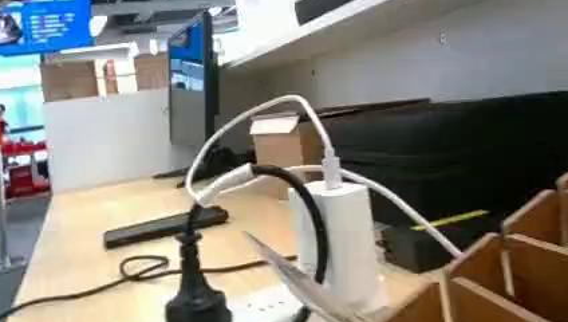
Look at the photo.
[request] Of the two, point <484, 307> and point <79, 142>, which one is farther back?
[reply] Point <79, 142>, by depth.
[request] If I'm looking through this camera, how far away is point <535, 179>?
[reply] I'd say 53.9 centimeters.
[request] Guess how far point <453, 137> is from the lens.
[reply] About 51.7 centimeters from the camera.
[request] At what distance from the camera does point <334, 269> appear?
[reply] Depth: 33.4 centimeters.
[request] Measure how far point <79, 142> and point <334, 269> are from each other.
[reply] The distance is about 132.1 centimeters.
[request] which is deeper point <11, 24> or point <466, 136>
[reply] Point <11, 24> is farther.
